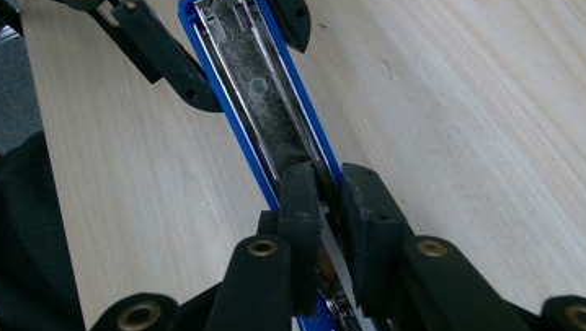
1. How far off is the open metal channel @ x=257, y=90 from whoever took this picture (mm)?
94 mm
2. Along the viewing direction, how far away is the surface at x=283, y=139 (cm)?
9.8 cm
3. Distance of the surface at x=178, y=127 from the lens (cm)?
18.3 cm
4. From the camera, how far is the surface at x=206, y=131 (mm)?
180 mm
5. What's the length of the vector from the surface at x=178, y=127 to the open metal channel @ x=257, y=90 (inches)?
4.0 in
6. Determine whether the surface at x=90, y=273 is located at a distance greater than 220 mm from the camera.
No
